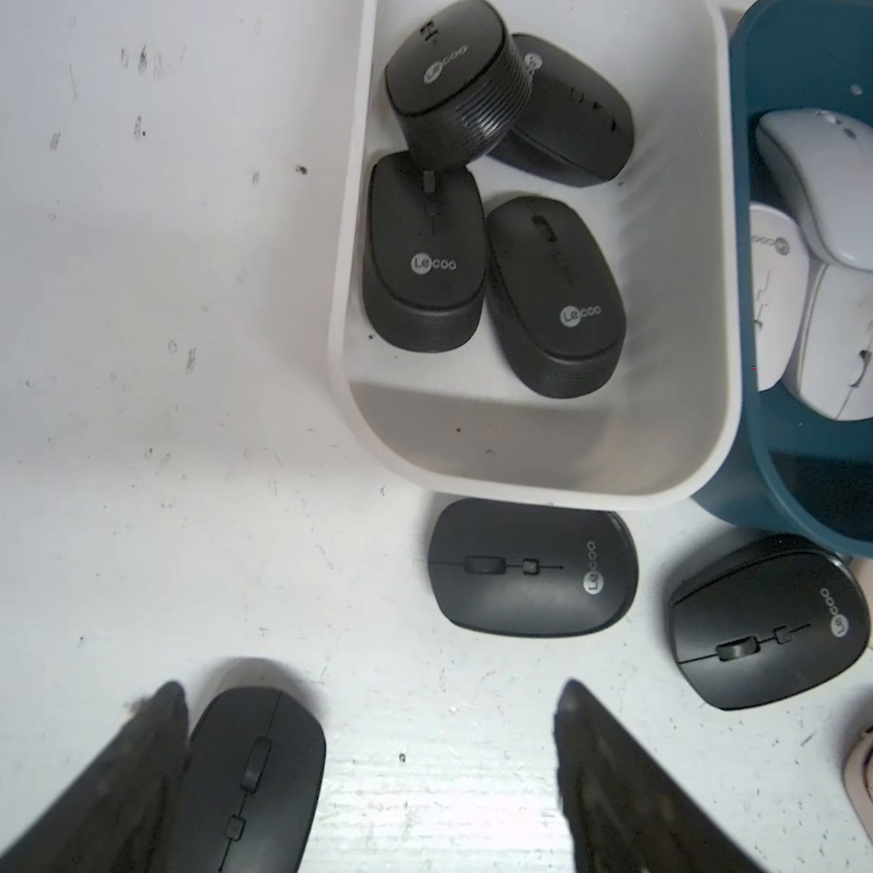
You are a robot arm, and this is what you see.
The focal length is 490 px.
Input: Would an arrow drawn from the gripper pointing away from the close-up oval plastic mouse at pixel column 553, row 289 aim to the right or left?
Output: Left
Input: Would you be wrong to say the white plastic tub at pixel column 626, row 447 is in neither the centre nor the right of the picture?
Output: Yes
